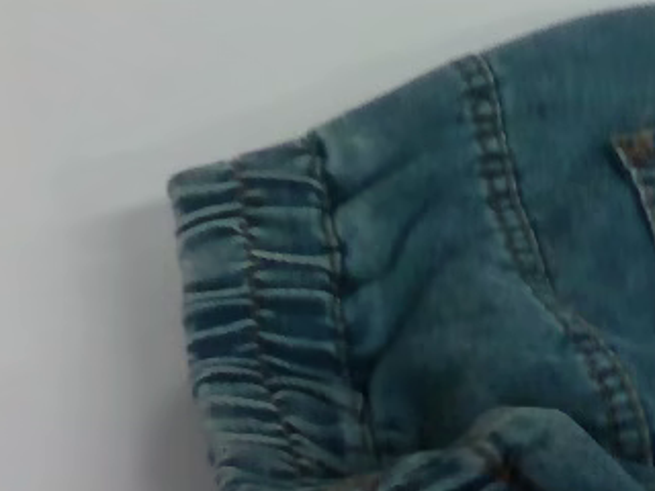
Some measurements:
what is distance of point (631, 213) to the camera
about 335 mm
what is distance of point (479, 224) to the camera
about 327 mm
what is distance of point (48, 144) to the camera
about 362 mm
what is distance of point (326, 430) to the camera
about 304 mm
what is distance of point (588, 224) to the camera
about 333 mm
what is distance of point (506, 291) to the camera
about 315 mm
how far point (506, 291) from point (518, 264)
about 11 mm
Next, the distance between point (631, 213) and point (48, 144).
about 166 mm
